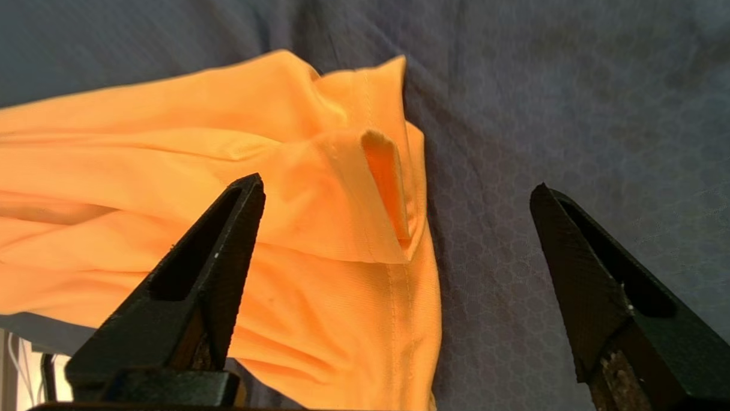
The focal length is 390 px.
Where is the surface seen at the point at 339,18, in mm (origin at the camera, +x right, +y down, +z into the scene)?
(-14, -102, 210)

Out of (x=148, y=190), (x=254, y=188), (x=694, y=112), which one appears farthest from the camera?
(x=148, y=190)

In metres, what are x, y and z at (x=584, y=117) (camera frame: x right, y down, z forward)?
(0.095, -0.038, 0.167)

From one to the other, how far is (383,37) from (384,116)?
0.06 meters

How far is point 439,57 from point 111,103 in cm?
21.3

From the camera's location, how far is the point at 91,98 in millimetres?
262

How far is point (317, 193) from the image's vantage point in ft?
0.52

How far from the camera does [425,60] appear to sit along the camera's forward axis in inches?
7.57

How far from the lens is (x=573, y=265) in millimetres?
94

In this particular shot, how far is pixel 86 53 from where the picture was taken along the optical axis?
0.29 meters

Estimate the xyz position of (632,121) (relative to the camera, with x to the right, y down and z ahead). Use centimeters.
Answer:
(11.2, -3.5, 16.1)

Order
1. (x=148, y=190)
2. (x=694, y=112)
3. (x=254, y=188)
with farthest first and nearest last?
(x=148, y=190) → (x=694, y=112) → (x=254, y=188)

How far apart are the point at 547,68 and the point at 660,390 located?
146 millimetres

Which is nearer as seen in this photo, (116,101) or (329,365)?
(329,365)

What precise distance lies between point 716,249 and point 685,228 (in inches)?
0.50

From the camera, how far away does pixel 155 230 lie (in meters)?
0.23

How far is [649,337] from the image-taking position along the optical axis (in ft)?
0.22

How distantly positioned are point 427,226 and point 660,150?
100 millimetres

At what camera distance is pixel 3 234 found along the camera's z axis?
0.29 metres

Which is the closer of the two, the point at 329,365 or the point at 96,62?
the point at 329,365

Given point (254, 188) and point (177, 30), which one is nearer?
point (254, 188)

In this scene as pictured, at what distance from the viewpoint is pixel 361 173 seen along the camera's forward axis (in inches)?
5.76

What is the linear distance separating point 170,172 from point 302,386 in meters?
0.13
